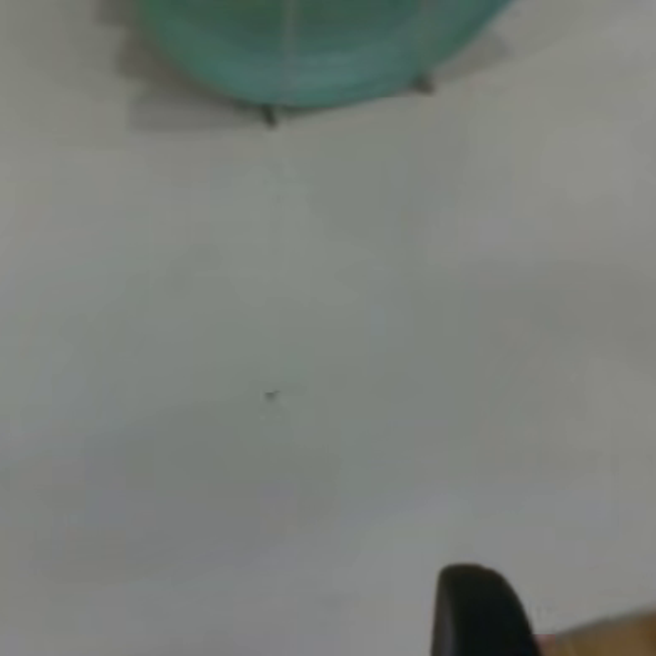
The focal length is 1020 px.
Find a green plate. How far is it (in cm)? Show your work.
Position in the image: (264, 47)
Edge pixels: (160, 48), (462, 48)
Size in pixels = 462 - 160 = 302 px
True size ~ 15.8 cm
Depth = focal length * true size / size in pixels = 1020 * 15.8 / 302 = 53.4 cm
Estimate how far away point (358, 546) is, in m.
0.442
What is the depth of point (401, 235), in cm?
50.5
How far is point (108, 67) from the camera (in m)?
0.554
